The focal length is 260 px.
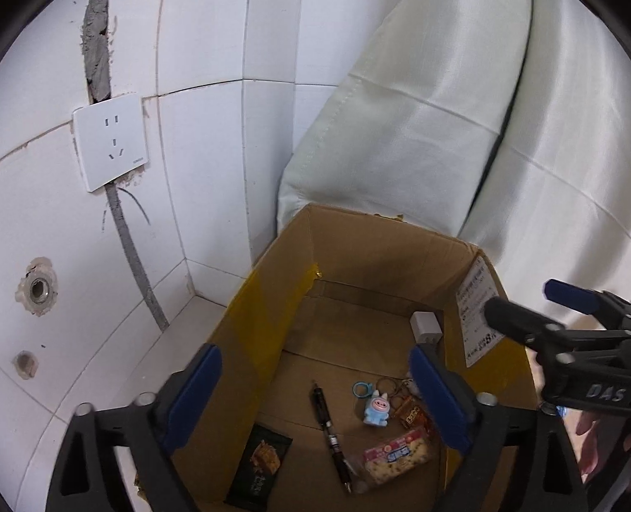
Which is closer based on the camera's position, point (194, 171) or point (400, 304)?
point (194, 171)

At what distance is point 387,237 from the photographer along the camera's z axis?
1.032 ft

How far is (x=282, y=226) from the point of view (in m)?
0.33

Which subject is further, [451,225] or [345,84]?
[451,225]

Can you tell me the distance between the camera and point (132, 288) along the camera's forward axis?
26.0cm

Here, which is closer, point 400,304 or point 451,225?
point 451,225

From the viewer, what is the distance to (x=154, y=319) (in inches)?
12.06

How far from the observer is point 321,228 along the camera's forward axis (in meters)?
0.33

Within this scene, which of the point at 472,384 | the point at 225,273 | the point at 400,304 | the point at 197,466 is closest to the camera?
the point at 197,466

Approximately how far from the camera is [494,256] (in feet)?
0.90

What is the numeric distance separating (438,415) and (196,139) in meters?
0.30

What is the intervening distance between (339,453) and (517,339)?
0.710 ft

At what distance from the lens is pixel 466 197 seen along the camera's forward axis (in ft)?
0.81

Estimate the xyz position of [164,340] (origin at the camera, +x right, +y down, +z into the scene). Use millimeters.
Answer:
(-226, 123, 317)

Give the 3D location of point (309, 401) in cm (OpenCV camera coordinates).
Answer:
(-0.7, 16.9, 26.2)

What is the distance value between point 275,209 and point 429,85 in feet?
0.76

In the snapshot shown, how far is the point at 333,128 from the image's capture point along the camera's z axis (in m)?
0.24

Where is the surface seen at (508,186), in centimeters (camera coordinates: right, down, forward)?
(21.6, -8.2, 21.8)

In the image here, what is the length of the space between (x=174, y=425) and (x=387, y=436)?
0.26 meters

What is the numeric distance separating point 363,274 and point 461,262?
14.1cm

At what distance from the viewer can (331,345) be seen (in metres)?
0.33

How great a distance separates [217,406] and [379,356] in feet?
0.76

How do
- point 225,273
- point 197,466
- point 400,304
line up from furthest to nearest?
1. point 400,304
2. point 225,273
3. point 197,466
